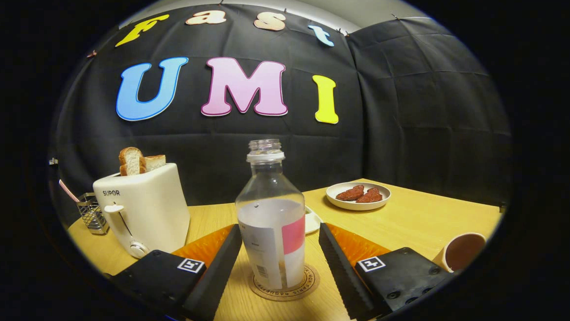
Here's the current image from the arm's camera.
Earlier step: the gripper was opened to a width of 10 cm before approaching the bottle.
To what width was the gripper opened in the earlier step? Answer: The gripper was opened to 10 cm.
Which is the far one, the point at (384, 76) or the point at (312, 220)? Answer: The point at (384, 76).
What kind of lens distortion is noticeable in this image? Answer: Wide-angle fisheye distortion
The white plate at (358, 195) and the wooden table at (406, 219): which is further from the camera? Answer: The white plate.
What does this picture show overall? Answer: A gripper reaches towards an open bottle on a wooden table, with a white toaster and a plate of brown food nearby and colourful letters on a black curtain behind.
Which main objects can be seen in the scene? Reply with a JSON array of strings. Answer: ["bottle", "toaster", "bread slices", "plate with brown food", "round coaster", "brown cup-like object", "metal container", "colourful letters", "black curtain", "wooden table", "gripper fingers"]
